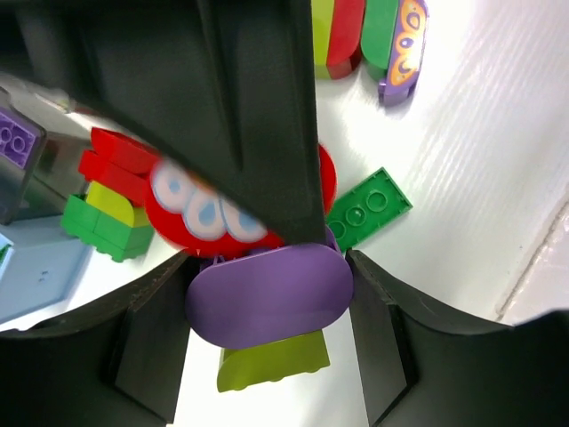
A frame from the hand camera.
Give me the longest visible dimension of the purple rounded brick seen at [285, 293]. Give it in centimeters. Round it. Return JSON.
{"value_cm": 6}
Depth estimate for the purple rounded brick seen at [285, 293], please. Give it in centimeters. Round it. Return JSON.
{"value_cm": 12}
